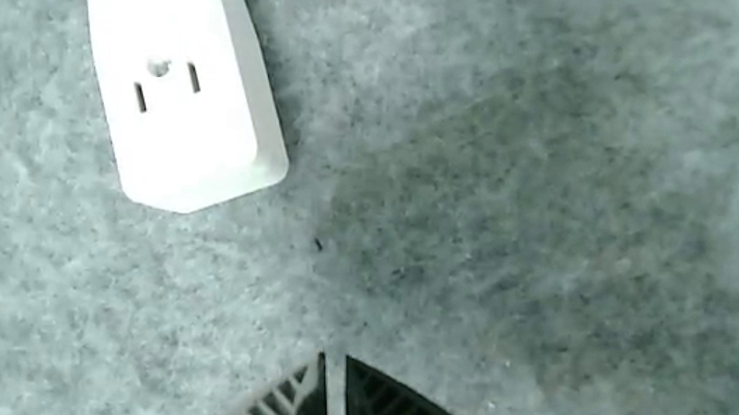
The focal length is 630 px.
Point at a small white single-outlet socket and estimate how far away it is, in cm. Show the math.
Position in the image: (185, 91)
Edge pixels: (101, 92), (262, 53)
Size in the image = √((262 − 101)² + (92 − 53)²) = 166 px
Actual size ≈ 3.3 cm
Depth = focal length × actual size ÷ size in the image = 630 × 3.3 ÷ 166 = 12.5 cm
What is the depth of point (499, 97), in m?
0.132
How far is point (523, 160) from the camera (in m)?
0.133
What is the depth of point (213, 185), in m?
0.125
